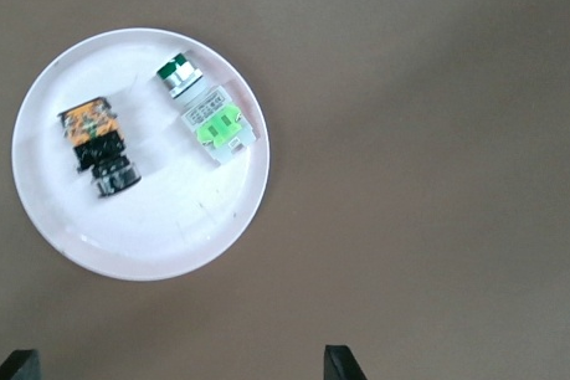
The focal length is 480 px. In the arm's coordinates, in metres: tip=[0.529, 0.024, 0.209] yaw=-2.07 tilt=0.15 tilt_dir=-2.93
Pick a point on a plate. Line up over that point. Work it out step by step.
Plate: at (176, 220)
Spot straight below the gripper: (174, 201)
Error right in the picture ≈ 0.001 m
Error up in the picture ≈ -0.015 m
Picture right, in the arm's axes = (cos(yaw), sin(yaw)) = (cos(-2.07), sin(-2.07)) = (-0.479, -0.878)
Picture up, in the arm's axes = (-sin(yaw), cos(yaw)) = (0.878, -0.479)
Move = error right × picture right + error up × picture up = 0.001 × (-0.479, -0.878) + (-0.015) × (0.878, -0.479) = (-0.014, 0.006) m
Target = tip + move = (0.529, 0.024) + (-0.014, 0.006) = (0.515, 0.030) m
Distance to move = √((-0.014)² + 0.006²) = 0.015 m
Lined up before the move (within 0.02 m)? 0.015 < 0.02, so yes
